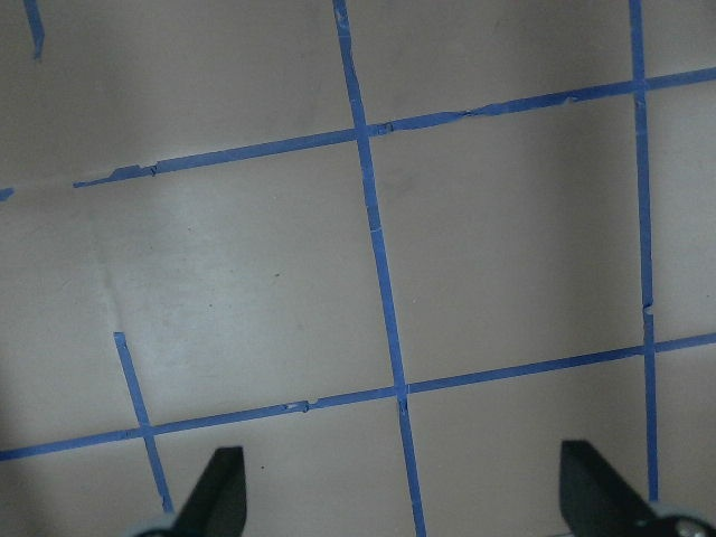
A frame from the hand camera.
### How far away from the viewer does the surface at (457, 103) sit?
43.7 cm.

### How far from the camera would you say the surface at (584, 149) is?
44.8 cm.

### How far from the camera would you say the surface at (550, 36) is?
42.7 cm.

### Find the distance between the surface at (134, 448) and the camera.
50.1 cm.

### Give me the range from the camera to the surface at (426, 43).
42.5 cm.

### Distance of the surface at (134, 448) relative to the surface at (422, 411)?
27.9 cm.

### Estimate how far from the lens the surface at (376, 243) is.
46.2 cm.

